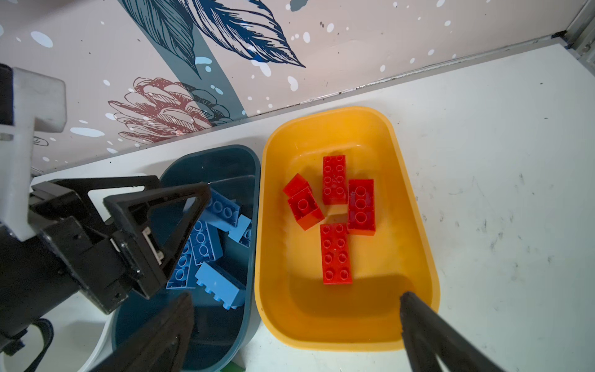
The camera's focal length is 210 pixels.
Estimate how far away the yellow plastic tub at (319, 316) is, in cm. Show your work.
True size ≈ 24.6 cm
Opposite edges: (347, 108), (347, 350)
Apparent size = 350 − 108 = 242 px
Distance from the camera = focal length × true size / apparent size = 210 × 24.6 / 242 = 21.3 cm
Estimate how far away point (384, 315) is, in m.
0.219
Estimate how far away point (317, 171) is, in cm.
31.6
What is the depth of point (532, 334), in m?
0.188
